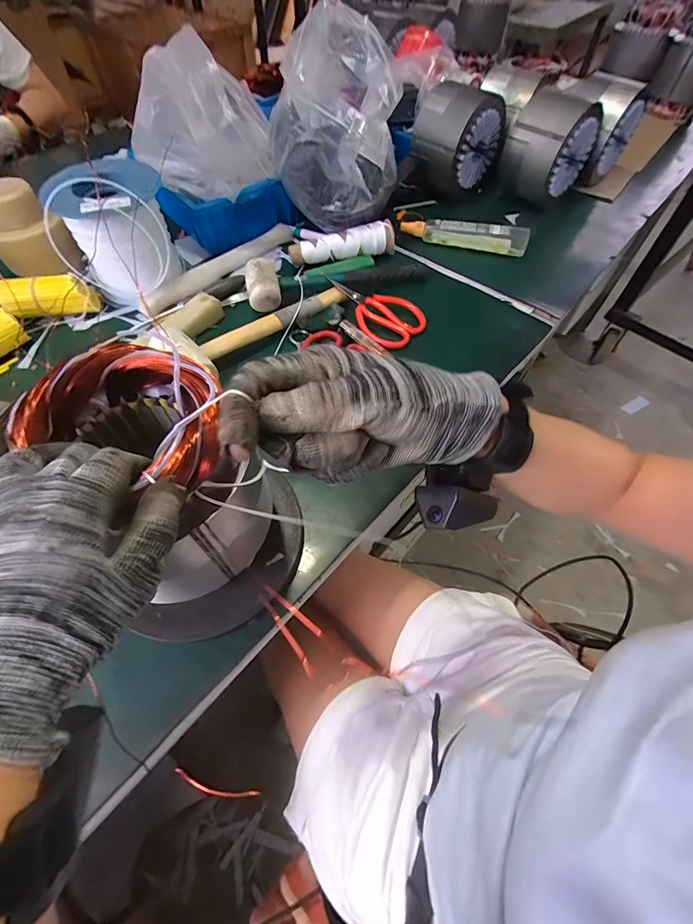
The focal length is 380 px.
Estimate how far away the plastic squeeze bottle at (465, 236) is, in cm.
67.1
